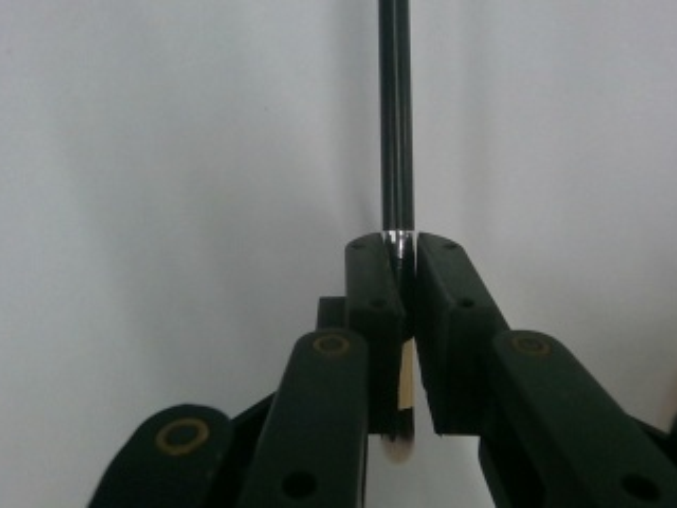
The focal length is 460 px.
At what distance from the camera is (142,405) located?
0.484 feet

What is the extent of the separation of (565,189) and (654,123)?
3.3 centimetres

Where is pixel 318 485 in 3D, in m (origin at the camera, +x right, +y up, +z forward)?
(-0.002, -0.024, 0.047)

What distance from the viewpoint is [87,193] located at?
0.506 feet

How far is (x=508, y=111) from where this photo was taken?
0.140m

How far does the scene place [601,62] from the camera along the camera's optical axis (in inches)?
5.42

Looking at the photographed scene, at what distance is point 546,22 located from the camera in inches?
5.53

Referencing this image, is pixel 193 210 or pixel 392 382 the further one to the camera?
pixel 193 210

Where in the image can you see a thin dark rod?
[394,117]

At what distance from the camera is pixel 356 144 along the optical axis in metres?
0.145

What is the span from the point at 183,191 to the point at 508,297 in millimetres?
108

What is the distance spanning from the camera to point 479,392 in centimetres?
7.4

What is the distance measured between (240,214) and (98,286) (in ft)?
0.171

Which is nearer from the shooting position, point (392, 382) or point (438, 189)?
point (392, 382)

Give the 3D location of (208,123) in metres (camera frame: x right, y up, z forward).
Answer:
(-0.042, 0.042, 0.151)

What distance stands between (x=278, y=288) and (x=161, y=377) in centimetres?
4.7

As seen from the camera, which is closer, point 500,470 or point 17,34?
point 500,470

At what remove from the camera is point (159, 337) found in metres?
0.148
